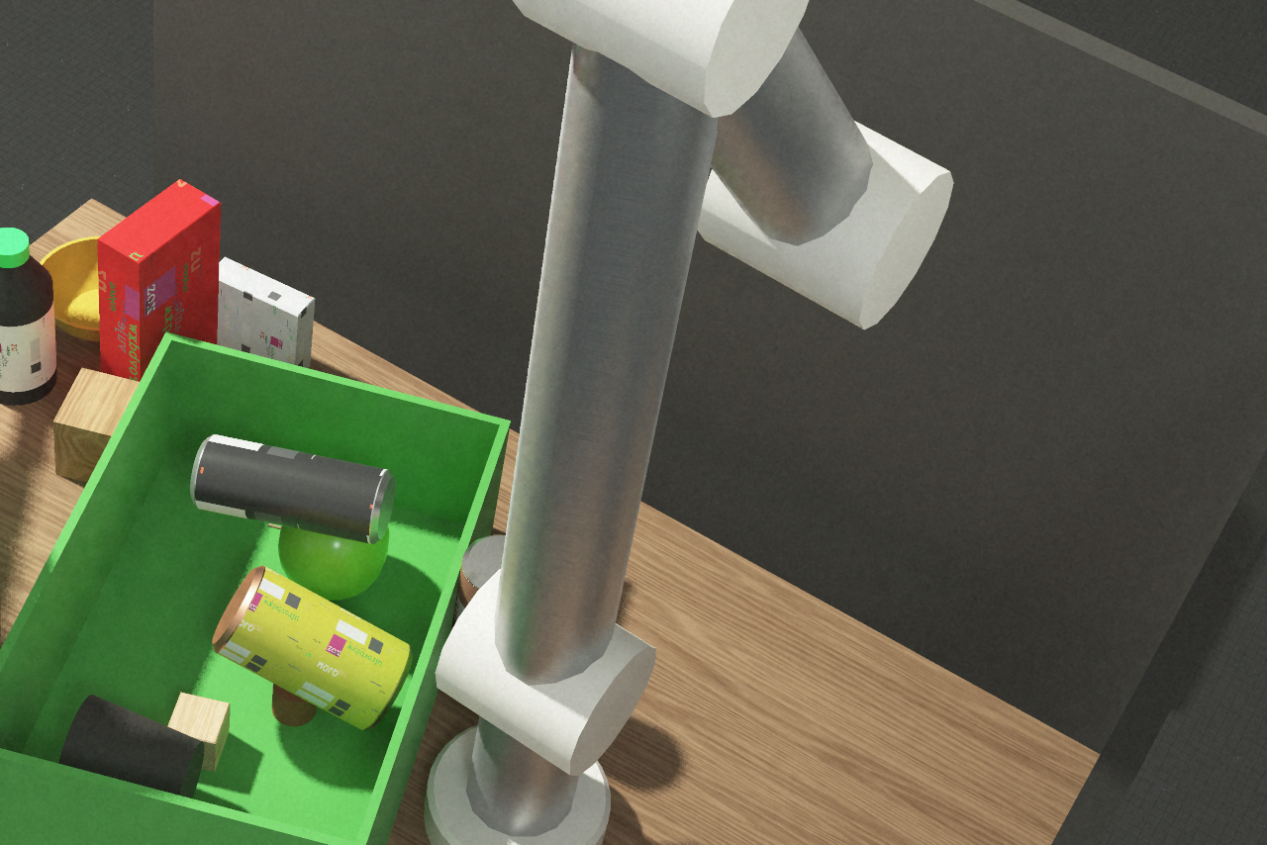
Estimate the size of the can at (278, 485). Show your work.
Actual span ≈ 13.8 cm
Opposite edges: (193, 468), (391, 509)
Span in the image = √((391 - 193)² + (509 - 468)²) = 202 px
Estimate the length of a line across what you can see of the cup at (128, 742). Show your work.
Actual span ≈ 8.7 cm
Opposite edges: (70, 727), (202, 762)
Span in the image = √((202 - 70)² + (762 - 727)²) = 137 px
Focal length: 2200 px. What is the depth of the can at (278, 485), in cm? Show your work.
Distance from the camera = focal length · actual span / span in the image = 2200 · 13.8 / 202 = 150.3 cm
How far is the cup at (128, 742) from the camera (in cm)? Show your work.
Distance from the camera = focal length · actual span / span in the image = 2200 · 8.7 / 137 = 139.7 cm
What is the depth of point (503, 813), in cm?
144.1
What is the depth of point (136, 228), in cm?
158.8
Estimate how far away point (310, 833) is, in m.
1.33
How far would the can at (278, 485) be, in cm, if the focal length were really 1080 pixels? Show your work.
Distance from the camera = focal length · actual span / span in the image = 1080 · 13.8 / 202 = 73.8 cm
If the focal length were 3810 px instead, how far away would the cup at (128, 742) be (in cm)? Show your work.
Distance from the camera = focal length · actual span / span in the image = 3810 · 8.7 / 137 = 241.9 cm
